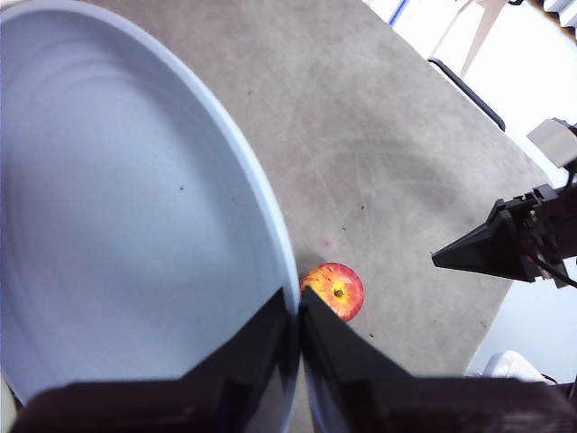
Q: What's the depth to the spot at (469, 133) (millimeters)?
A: About 768 mm
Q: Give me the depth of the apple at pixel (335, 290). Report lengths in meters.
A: About 0.466 m
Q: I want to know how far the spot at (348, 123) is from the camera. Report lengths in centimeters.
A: About 67.8 cm
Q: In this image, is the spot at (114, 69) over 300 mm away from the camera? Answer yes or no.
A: No
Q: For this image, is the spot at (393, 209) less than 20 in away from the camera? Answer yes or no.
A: No
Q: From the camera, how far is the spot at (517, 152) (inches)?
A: About 31.1 in
